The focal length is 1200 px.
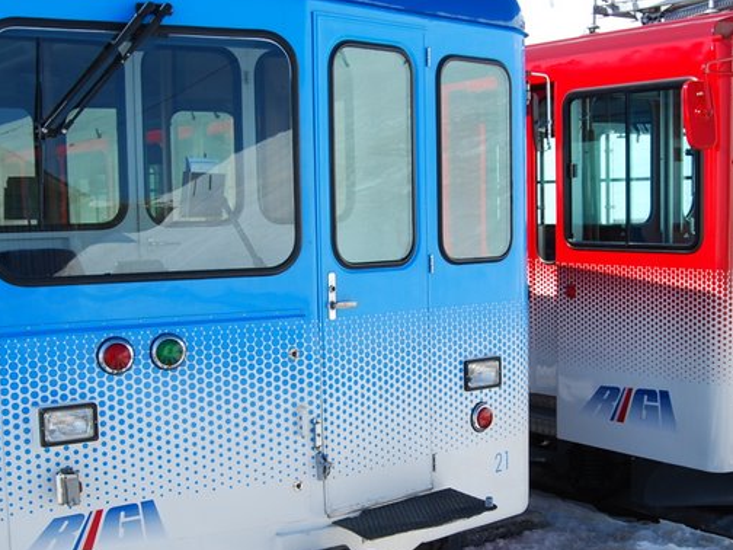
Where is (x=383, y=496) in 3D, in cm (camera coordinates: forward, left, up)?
(475, -7, -89)

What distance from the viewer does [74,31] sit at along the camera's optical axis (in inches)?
158

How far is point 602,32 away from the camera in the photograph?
765cm

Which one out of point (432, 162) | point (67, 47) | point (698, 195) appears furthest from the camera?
point (698, 195)

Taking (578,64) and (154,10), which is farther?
(578,64)

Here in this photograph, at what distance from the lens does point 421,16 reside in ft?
15.8

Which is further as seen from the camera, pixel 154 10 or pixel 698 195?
pixel 698 195

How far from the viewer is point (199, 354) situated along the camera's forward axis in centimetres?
421

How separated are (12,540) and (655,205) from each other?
4487 mm

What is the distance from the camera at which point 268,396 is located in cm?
439

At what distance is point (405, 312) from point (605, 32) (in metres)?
3.51

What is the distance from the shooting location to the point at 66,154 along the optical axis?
13.2 ft

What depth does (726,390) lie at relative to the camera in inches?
263

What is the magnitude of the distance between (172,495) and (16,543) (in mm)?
546

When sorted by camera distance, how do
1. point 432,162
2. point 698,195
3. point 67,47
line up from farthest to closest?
point 698,195, point 432,162, point 67,47

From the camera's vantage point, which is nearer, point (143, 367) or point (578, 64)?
point (143, 367)

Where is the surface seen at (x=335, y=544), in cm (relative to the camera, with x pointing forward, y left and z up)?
(456, 12, -103)

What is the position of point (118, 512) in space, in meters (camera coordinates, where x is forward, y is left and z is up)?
(4.08, 0.84, -0.81)

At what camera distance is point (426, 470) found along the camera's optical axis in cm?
490

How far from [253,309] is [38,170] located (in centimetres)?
88

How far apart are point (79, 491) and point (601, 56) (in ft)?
15.3

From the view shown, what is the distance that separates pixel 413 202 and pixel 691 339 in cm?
270

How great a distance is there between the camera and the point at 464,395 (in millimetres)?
5042
